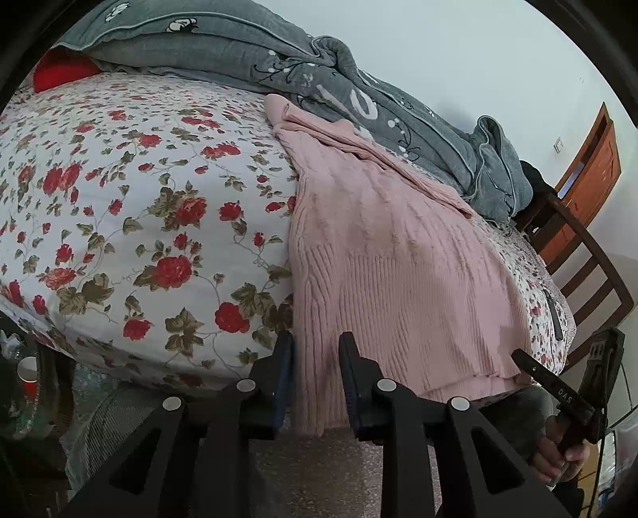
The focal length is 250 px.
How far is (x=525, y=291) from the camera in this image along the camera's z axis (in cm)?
30.9

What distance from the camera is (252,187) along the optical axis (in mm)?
153

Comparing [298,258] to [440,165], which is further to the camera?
[440,165]

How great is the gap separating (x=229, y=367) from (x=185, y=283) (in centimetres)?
4.8

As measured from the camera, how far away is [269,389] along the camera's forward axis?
0.245 feet

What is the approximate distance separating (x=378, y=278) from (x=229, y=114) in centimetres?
25.7

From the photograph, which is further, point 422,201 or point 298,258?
point 422,201

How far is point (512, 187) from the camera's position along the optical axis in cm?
61.3

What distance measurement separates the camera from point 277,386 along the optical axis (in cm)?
7.7

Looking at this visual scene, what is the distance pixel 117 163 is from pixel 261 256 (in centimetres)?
12.5

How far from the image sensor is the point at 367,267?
15.3 cm

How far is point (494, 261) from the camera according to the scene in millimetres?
268

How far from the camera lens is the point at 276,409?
0.226 feet

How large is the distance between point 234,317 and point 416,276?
131 mm

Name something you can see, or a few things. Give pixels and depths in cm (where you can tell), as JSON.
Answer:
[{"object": "wooden door", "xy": [593, 171]}, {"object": "rumpled grey quilt", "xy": [358, 92], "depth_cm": 47.9}, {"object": "floral bed sheet", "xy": [139, 207], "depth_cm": 11.5}, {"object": "red pillow", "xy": [60, 72]}, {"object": "pink ribbed knit sweater", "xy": [394, 255], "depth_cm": 17.0}]

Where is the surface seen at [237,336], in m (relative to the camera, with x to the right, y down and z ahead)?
(-0.038, 0.029, 0.113)

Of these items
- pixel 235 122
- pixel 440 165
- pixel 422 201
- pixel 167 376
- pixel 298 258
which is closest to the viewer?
pixel 167 376

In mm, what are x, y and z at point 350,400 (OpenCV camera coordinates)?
(12, 43, 78)
